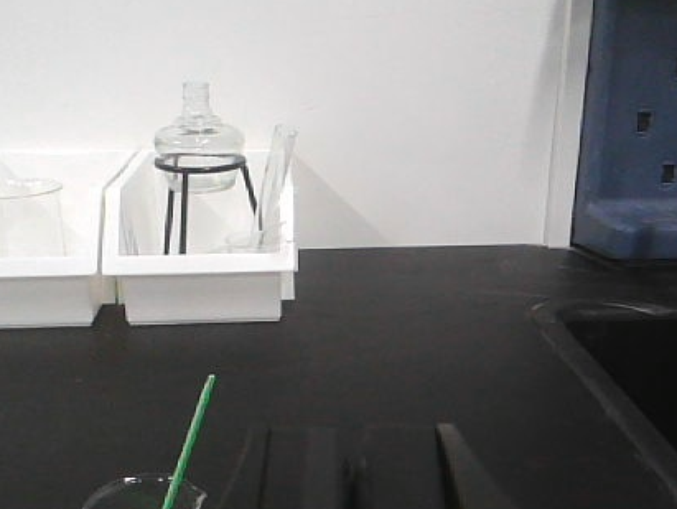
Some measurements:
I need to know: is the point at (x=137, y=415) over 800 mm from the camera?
no
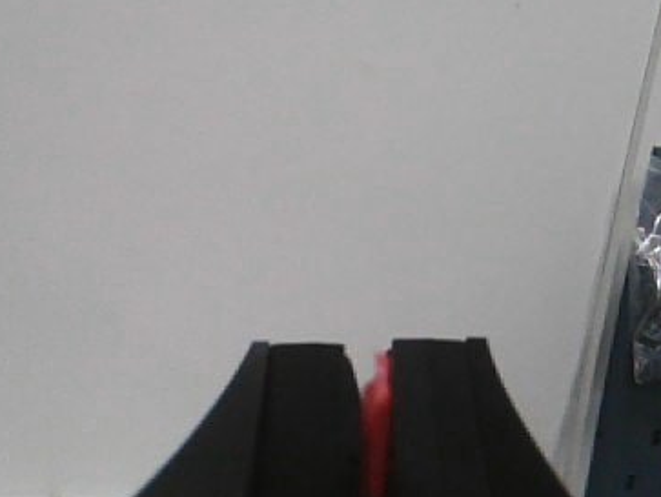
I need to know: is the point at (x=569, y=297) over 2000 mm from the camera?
no
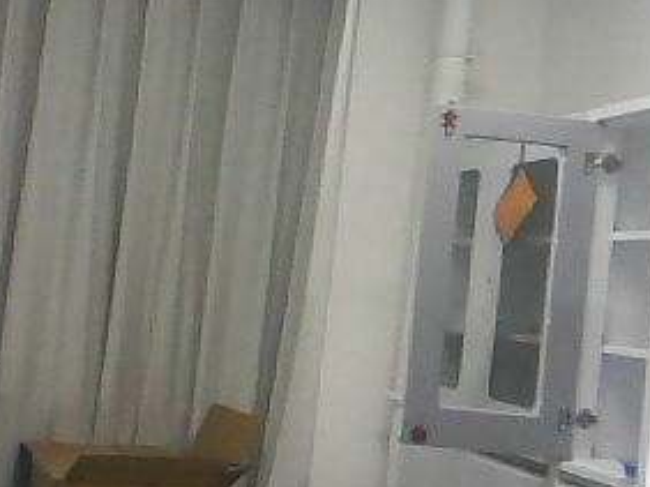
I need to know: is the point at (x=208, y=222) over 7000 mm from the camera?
no
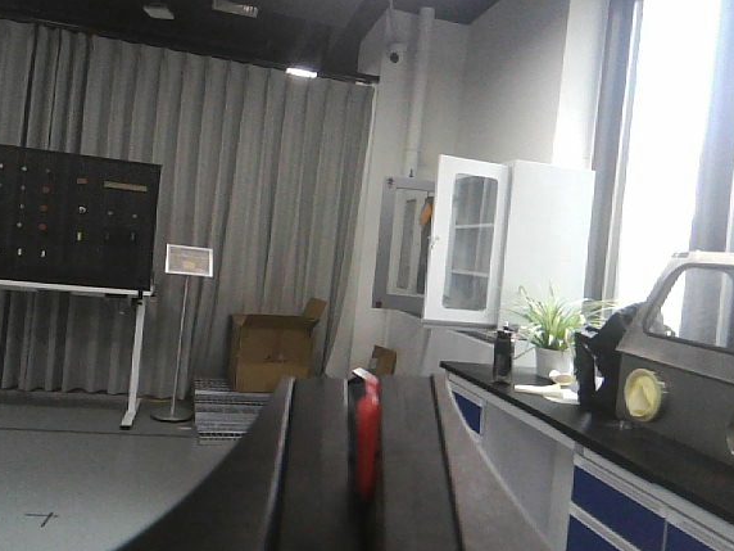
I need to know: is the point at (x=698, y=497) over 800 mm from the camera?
yes
